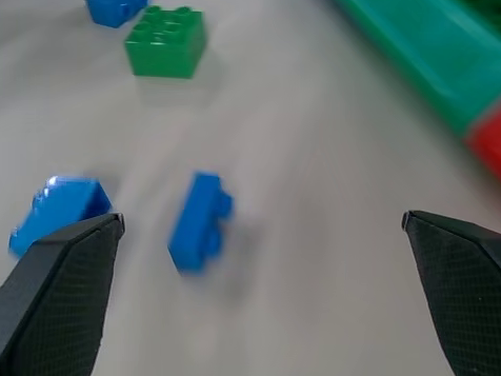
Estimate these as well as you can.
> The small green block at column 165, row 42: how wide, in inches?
About 1.7 inches, judging by the image.
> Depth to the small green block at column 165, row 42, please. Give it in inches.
Somewhere near 8.0 inches.
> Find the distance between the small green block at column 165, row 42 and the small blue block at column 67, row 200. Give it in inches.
Around 3.8 inches, point to point.
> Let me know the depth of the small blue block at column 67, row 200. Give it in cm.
Somewhere near 14.9 centimetres.
